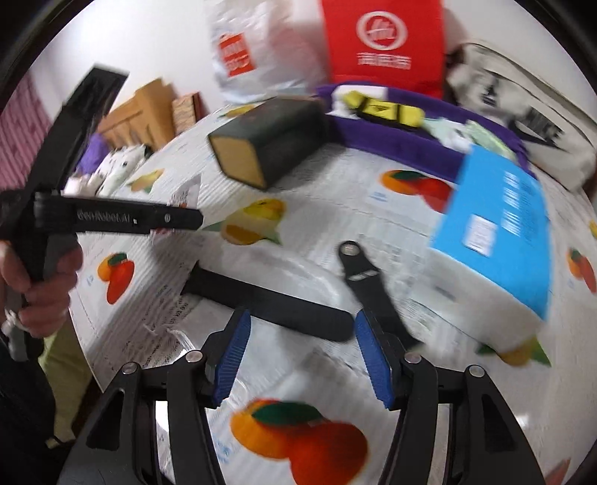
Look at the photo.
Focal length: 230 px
At what distance from the camera does the tissue pack at pixel 496,231 appear? Measure in inches. No need to be exact. Number only.
Answer:
4
At what distance from the camera does the spot at 314,175 appear? Measure in inches. No need to be exact. Number only.
Answer:
9
At what distance from the camera does the spot at 272,413 appear? Measure in inches. No need to be exact. Number only.
Answer:
4
At what distance from the camera does the spot at 155,144 appear? Measure in inches. No need to be exact. Number only.
Answer:
33
At what distance from the camera does the spot at 337,265 appear? Measure in inches. No need to be exact. Number only.
Answer:
7
At what distance from the camera does the spot at 246,410 appear? Measure in inches. No need to be exact. Number only.
Answer:
4
What depth does the camera see the spot at 371,66 at? Measure in inches. No need to be exact. Number only.
Answer:
12
Can you measure the spot at 337,265 to the tissue pack at pixel 496,231? Measure in inches. No need to be exact. Number only.
Answer:
4
